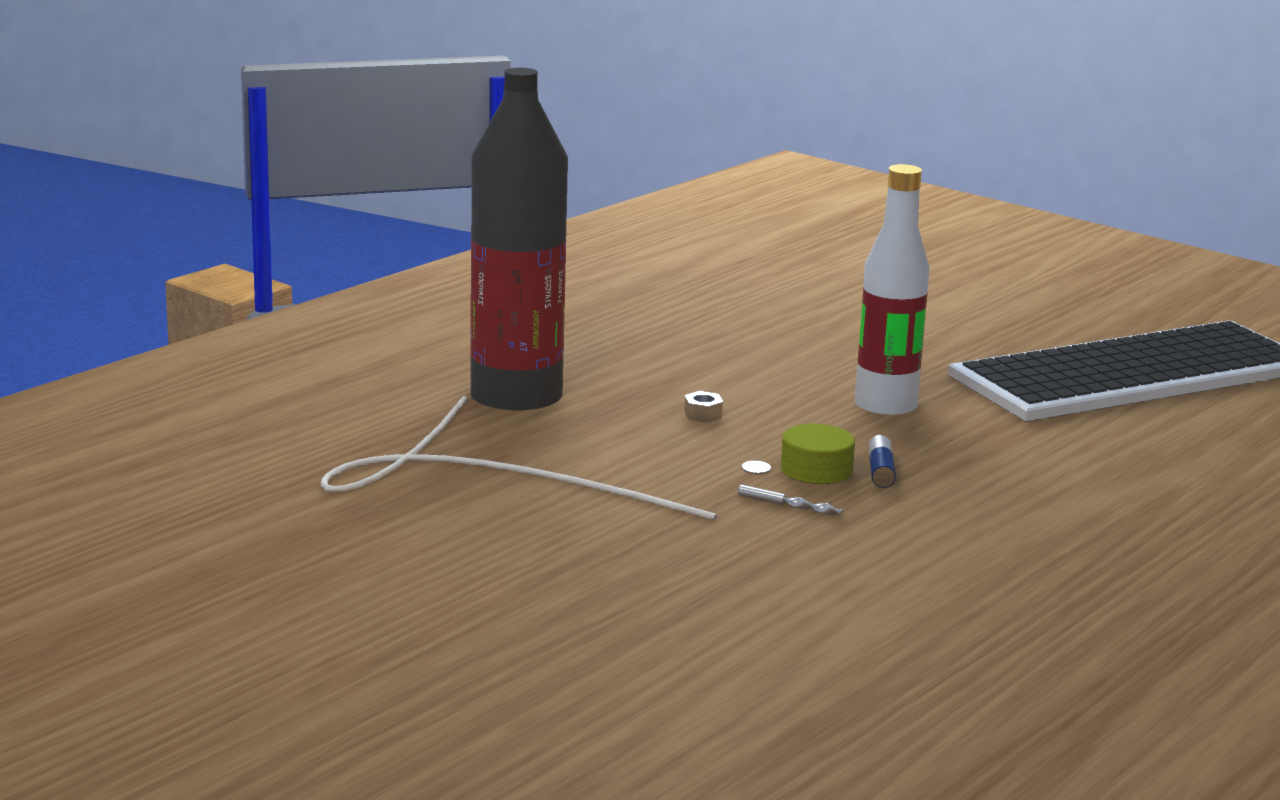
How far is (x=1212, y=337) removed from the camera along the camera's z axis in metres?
2.21

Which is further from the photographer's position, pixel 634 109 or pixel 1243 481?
pixel 634 109

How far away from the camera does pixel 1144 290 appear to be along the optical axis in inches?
94.53

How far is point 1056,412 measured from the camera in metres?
2.04

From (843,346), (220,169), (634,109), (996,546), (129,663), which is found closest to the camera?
(129,663)

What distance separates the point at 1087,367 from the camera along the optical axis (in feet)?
6.95

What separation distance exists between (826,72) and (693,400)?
9.538 ft

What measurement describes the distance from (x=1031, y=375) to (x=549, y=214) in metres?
0.51

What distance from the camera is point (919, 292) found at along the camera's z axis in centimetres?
199.3

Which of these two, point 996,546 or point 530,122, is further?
point 530,122

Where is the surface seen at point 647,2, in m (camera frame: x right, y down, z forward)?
(0.017, -0.912, 4.934)

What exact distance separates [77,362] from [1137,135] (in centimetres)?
225.8

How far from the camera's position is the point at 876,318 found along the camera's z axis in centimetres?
200.2

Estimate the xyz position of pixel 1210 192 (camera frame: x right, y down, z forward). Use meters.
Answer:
(1.190, -0.433, 4.489)

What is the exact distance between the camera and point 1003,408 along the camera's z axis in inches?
80.89

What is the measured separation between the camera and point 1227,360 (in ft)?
7.06

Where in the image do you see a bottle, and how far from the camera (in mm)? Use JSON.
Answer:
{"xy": [518, 253], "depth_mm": 1951}

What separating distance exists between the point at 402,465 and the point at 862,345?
455mm
